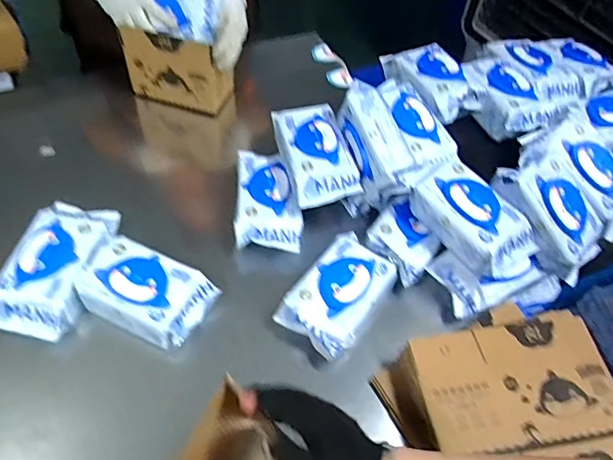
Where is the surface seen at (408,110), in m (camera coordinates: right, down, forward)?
(0.191, -0.224, 0.901)

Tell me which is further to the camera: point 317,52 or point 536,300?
point 317,52

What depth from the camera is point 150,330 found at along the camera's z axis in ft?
2.288

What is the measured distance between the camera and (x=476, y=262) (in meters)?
0.767

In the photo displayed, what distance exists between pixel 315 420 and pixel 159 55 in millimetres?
846

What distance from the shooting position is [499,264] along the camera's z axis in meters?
0.739

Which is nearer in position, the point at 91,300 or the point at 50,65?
the point at 91,300

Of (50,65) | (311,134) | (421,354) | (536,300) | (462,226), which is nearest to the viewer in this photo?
(421,354)

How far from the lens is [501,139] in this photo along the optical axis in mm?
930

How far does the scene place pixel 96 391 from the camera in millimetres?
802

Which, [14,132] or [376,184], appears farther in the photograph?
[14,132]

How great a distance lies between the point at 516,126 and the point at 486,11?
1.687 m

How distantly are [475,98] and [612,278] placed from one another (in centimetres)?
76.7

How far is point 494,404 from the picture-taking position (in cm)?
64.8

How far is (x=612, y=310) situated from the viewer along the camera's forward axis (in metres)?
1.267

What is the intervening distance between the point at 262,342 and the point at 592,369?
0.501 meters

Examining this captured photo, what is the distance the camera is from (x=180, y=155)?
1.246m

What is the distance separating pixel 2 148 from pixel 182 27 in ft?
2.099

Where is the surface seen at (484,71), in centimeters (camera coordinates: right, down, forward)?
(36.8, -32.7, 99.5)

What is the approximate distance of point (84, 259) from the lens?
73.8 centimetres

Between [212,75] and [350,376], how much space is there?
670mm

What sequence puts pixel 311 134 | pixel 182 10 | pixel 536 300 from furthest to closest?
pixel 536 300, pixel 182 10, pixel 311 134

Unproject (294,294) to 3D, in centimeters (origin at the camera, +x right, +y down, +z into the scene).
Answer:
(-1.8, 9.7, 72.5)
